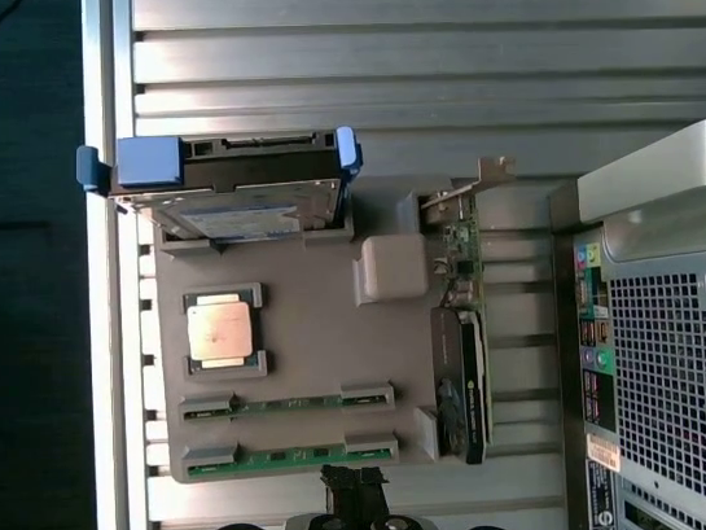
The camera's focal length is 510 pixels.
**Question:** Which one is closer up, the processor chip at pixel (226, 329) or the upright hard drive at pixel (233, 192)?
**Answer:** The upright hard drive

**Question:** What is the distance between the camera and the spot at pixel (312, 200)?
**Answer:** 25.0 cm

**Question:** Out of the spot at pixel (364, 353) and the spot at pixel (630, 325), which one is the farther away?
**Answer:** The spot at pixel (364, 353)

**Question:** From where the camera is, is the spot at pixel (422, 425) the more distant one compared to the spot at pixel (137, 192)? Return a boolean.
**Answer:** True

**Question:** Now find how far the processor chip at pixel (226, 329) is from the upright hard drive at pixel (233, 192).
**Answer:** 14.8 cm

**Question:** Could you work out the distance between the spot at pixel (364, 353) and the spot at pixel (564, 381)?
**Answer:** 14.2 cm

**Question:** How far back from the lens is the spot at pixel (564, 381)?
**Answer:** 36.3 cm

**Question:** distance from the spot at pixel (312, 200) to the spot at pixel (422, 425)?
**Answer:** 18.4 cm

